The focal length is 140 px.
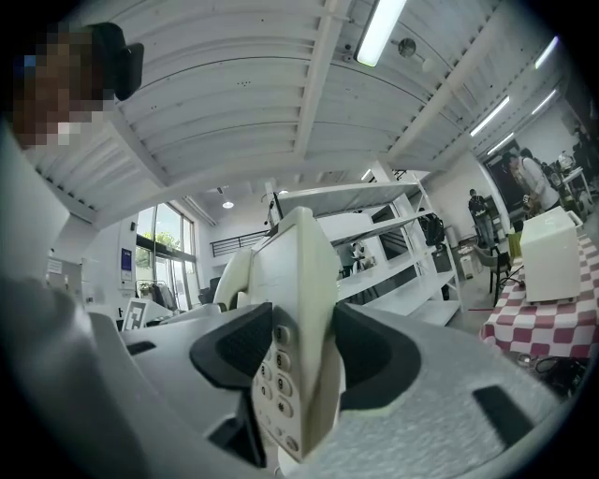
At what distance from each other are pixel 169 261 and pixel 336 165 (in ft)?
20.032

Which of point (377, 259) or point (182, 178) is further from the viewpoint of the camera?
point (377, 259)

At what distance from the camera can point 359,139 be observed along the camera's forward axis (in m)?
2.021

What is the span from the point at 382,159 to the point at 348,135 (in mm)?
902

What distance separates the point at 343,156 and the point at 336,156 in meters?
0.151

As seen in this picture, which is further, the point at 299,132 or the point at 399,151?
the point at 399,151

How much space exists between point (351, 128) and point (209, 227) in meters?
8.607

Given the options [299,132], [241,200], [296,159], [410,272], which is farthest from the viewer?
[241,200]

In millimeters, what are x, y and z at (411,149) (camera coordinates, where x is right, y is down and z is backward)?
(2474, -1915, -2353)

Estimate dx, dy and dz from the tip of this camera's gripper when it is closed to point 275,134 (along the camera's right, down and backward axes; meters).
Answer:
(-0.320, -1.396, -1.517)

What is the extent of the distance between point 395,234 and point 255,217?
719.1cm

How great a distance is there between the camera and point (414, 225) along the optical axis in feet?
6.151

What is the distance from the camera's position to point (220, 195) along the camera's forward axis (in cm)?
651.9

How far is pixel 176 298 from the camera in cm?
371.8

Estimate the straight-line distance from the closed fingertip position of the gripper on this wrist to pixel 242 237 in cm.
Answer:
828.7

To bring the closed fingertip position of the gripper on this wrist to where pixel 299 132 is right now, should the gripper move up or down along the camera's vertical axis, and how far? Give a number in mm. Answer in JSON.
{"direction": "up", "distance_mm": 1393}

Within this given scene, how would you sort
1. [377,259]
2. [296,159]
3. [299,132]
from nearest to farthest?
[299,132], [296,159], [377,259]

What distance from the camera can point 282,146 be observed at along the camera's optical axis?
6.104 ft

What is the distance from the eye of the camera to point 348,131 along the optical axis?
5.971 feet

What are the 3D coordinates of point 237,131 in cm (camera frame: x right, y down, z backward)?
(-76.9, -126.8, -140.5)

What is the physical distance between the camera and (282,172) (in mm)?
2018

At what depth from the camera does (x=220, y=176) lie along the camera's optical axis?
5.584 ft

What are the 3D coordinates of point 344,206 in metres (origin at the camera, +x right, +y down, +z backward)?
(0.583, -0.376, -1.767)

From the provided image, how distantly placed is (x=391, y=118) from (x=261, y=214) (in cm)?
760.2

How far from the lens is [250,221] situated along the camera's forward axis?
796.8 centimetres

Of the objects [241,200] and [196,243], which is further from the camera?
[241,200]

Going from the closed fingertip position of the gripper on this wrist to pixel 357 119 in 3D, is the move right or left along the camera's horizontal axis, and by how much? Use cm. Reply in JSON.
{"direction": "right", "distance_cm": 84.2}
